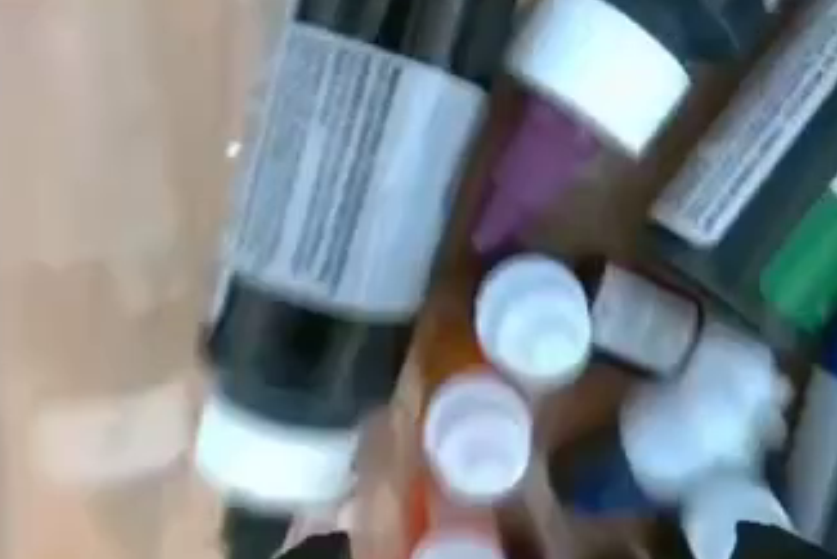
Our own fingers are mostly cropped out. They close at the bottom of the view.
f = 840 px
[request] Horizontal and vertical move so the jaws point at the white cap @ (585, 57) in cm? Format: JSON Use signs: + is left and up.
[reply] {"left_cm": -0.8, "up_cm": 6.1}
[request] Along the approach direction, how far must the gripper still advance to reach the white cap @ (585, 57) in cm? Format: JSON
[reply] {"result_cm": 3.1}
